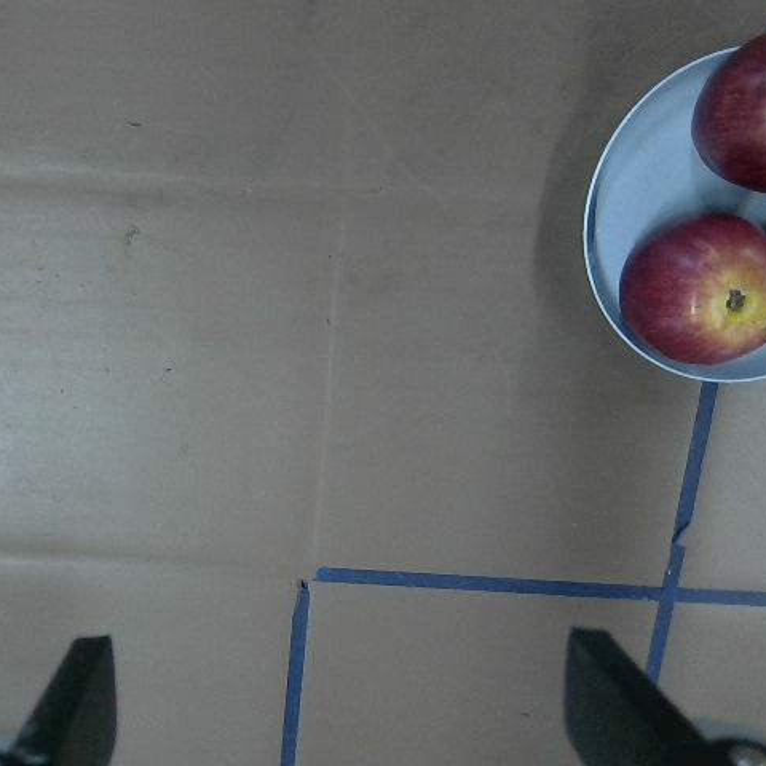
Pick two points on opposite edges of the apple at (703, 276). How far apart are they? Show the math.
True size ≈ 7.6 cm
Opposite edges: (703, 214), (703, 363)
Apparent size = 363 - 214 = 149 px
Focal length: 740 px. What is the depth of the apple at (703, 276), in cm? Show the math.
Distance from the camera = focal length · true size / apparent size = 740 · 7.6 / 149 = 37.7 cm
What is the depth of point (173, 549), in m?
0.473
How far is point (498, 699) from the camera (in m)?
0.498
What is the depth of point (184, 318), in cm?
44.0
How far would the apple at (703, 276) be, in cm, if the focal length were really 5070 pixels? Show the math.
Distance from the camera = focal length · true size / apparent size = 5070 · 7.6 / 149 = 258.6 cm
